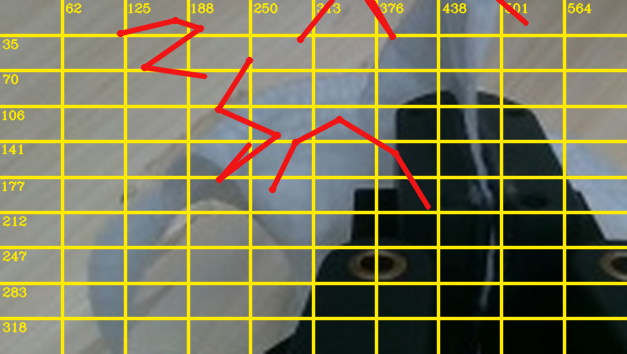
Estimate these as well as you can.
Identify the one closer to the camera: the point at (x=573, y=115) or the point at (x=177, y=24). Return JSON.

{"result": "point at (x=573, y=115)"}

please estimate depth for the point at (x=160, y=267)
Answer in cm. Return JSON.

{"result_cm": 23.7}

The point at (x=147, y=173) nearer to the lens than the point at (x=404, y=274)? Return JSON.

{"result": false}

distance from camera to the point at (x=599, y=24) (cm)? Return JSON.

{"result_cm": 24.2}

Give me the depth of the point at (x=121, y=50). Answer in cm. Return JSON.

{"result_cm": 27.4}

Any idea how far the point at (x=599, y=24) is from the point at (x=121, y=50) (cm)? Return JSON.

{"result_cm": 17.9}

